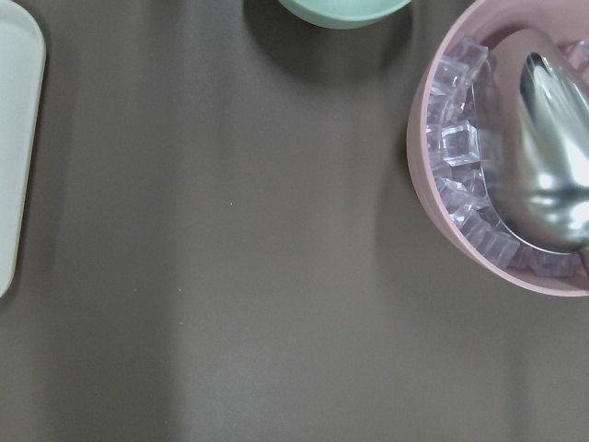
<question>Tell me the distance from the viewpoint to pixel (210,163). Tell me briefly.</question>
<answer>Looking through the camera, pixel (210,163) is about 12.7 inches away.</answer>
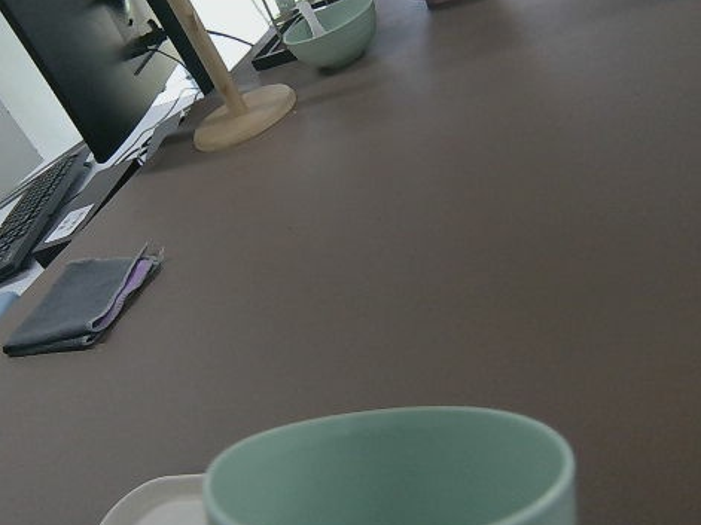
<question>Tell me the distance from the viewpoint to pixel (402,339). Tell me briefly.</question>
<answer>Looking through the camera, pixel (402,339) is about 17.5 inches away.</answer>
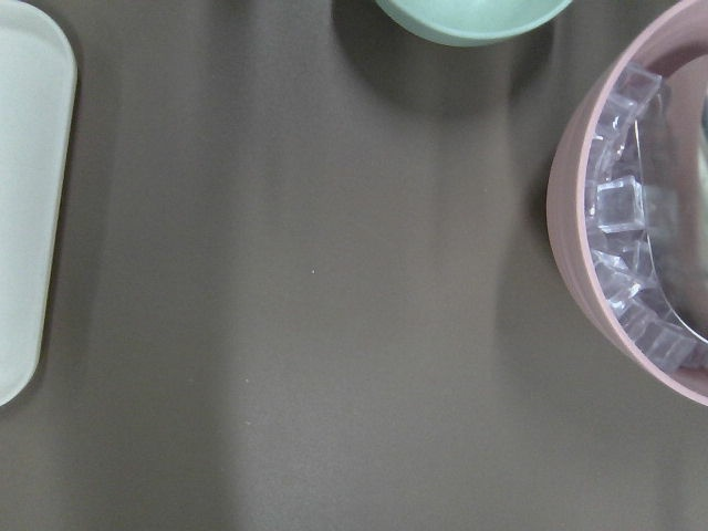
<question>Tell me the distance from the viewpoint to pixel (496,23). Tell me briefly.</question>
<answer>Looking through the camera, pixel (496,23) is about 11.3 inches away.</answer>
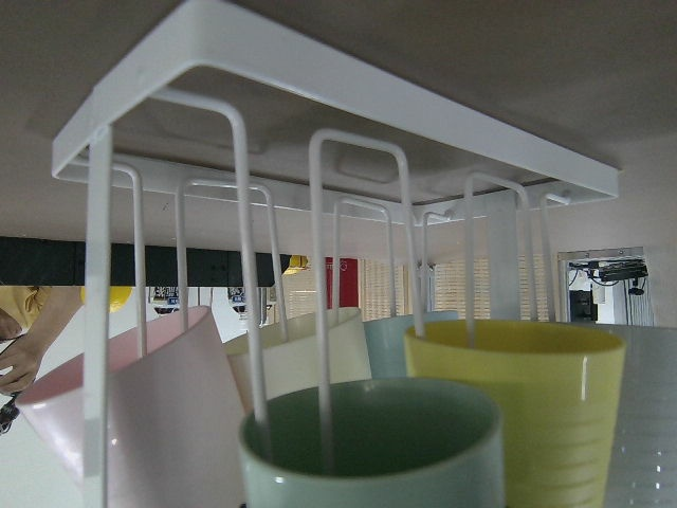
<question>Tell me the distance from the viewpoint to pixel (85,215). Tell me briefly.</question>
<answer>Looking through the camera, pixel (85,215) is about 14.1 inches away.</answer>
